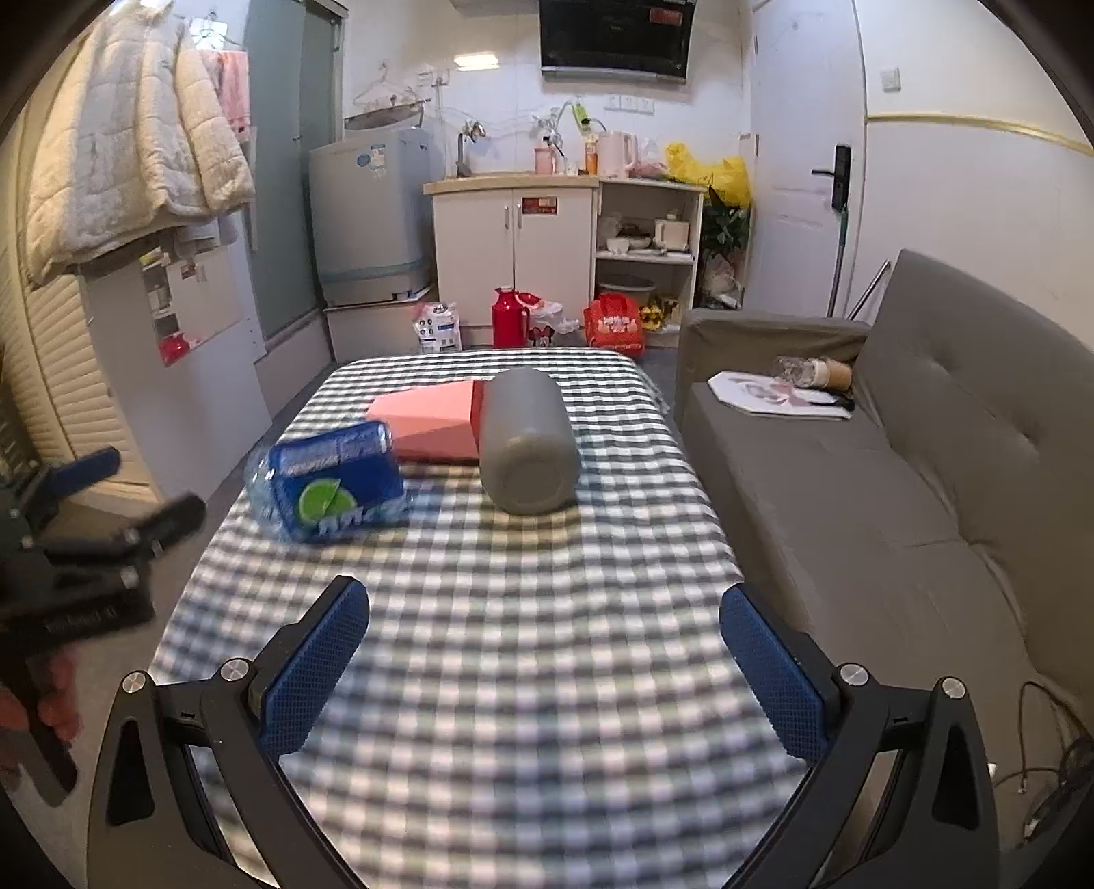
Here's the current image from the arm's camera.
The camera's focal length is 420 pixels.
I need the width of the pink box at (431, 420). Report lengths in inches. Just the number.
2.4
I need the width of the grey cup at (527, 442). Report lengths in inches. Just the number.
2.6
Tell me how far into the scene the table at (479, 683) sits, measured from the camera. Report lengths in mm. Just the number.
195
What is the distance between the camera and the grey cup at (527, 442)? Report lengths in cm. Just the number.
26.7
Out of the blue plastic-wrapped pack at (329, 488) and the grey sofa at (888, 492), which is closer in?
blue plastic-wrapped pack
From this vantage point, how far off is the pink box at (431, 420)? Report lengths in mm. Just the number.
316
